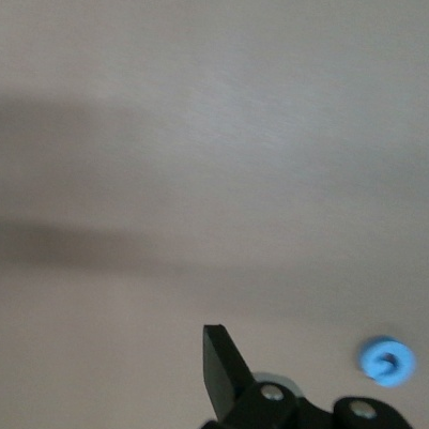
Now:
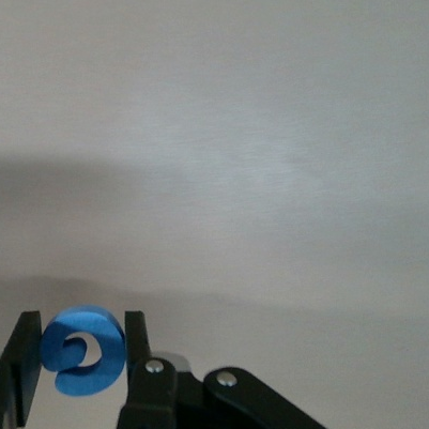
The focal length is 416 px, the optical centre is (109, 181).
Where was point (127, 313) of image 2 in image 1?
on the gripper
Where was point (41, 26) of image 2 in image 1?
[169, 104]
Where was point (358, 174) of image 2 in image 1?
[415, 215]
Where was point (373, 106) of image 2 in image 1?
out of view
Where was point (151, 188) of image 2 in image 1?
[255, 230]
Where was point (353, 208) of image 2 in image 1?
[410, 240]
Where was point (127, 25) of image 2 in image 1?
[239, 102]
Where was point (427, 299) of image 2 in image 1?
out of view
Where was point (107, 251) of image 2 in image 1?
[220, 278]
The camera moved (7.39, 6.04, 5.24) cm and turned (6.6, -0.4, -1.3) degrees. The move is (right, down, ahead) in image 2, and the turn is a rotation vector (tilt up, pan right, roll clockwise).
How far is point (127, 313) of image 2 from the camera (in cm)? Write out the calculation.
Same point in image 1: it moves with the camera, so can't triangulate
Depth: about 15.5 cm
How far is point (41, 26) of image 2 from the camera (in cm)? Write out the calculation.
Same point in image 1: (169, 104)
Lens distortion: small
With the camera's turn undone = (169, 104) rotated by (-6.6, 0.4, 1.3) degrees = (172, 154)
Disparity in x = 172 - 41 = 131 px
Pixels from centre = 172 - 109 = 63 px
Depth = (focal length * move right - pixels from centre * move ahead) / disparity = (416 * 7.39 - 63 * 5.24) / 131 = (3074.24 - 330.12) / 131 = 2744.12 / 131 = 20.9 cm
